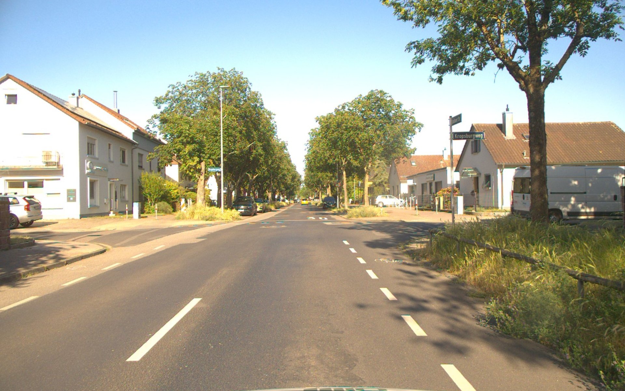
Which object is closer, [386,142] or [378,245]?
[378,245]

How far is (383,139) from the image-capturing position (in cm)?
3415

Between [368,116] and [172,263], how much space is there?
25.5m

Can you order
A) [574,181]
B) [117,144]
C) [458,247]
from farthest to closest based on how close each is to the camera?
[117,144] > [574,181] > [458,247]

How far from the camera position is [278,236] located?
58.3 feet

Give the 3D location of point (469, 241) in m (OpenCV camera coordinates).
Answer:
(3.08, 0.96, 10.68)

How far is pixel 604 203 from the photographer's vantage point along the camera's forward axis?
2203 cm

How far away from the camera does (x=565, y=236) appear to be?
10.5m

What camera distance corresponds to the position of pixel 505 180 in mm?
34122

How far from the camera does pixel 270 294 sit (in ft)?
26.5

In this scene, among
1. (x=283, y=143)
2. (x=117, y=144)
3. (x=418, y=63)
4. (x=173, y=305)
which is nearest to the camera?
(x=173, y=305)

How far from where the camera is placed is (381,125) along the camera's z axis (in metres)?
35.8

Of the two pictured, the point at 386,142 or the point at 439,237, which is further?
the point at 386,142

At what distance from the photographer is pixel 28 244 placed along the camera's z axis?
16035mm

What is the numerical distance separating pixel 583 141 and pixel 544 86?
28.3m

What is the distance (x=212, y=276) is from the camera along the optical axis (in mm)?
9731

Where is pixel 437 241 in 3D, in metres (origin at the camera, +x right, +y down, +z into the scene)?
(2.86, 1.13, 12.59)

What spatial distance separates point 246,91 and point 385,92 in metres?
16.1

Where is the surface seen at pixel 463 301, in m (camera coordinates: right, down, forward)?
(2.14, 1.52, 7.69)

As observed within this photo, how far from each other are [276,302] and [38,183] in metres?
34.7

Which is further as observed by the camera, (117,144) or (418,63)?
(117,144)

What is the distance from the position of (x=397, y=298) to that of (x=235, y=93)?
38.4m

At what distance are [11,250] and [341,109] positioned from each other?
81.9 feet
